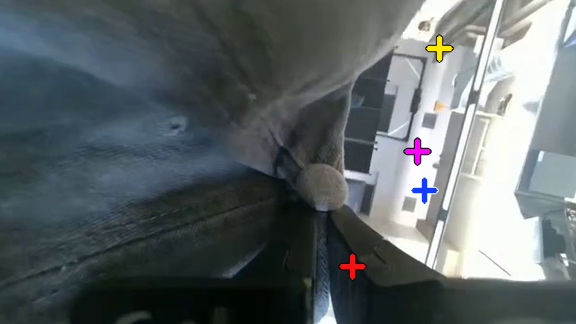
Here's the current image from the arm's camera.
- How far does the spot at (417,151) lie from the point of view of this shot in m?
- 3.64 meters.
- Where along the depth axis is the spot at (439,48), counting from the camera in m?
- 3.67 meters.
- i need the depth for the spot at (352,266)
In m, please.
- 0.07 meters.
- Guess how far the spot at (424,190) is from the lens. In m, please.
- 3.57 meters.
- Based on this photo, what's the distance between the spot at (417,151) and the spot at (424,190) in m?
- 0.46 meters.
